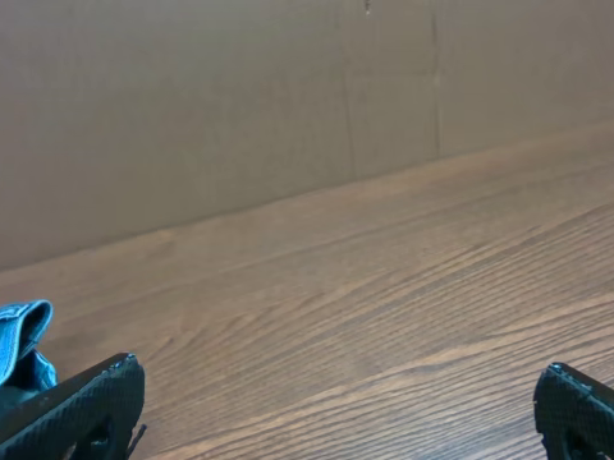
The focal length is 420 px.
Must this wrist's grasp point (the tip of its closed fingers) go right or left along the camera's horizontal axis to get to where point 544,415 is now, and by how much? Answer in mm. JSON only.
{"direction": "right", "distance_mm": 45}

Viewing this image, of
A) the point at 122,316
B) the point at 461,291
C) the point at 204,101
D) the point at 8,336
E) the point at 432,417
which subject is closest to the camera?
the point at 432,417

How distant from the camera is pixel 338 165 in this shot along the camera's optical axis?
63.7 cm

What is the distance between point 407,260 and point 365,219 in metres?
0.11

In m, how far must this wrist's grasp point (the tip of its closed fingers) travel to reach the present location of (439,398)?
0.22

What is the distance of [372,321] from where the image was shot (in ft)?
1.20

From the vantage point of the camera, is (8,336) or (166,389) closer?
(8,336)

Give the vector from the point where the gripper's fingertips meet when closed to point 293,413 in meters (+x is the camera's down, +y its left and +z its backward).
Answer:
(0.097, 0.016, -0.202)

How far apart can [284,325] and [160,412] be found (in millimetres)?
120

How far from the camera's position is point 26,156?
0.54m

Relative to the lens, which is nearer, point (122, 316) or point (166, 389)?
point (166, 389)

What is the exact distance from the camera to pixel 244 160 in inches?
23.74

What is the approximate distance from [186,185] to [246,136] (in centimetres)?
11.1

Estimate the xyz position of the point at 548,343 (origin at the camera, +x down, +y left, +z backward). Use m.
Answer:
(0.087, -0.186, -0.303)

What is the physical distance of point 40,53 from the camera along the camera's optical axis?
0.49 m

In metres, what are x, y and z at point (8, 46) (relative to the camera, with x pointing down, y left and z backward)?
(-0.203, 0.328, -0.486)

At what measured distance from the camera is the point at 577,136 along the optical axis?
65.1cm

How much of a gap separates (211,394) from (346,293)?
0.498 ft

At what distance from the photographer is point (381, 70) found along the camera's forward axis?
1.922 ft

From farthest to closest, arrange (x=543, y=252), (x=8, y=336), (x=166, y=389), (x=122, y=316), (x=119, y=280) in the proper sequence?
(x=119, y=280) → (x=122, y=316) → (x=543, y=252) → (x=166, y=389) → (x=8, y=336)

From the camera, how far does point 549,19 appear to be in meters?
0.60

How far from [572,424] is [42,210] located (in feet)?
2.10

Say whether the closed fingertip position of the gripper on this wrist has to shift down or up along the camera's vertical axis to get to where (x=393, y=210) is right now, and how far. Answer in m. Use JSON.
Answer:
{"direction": "up", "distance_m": 0.060}

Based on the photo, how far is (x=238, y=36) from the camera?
0.53 m

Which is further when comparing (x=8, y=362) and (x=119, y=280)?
(x=119, y=280)

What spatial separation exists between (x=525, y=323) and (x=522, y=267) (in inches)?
3.18

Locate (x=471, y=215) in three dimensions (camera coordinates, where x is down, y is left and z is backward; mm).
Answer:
(-18, -201, -492)
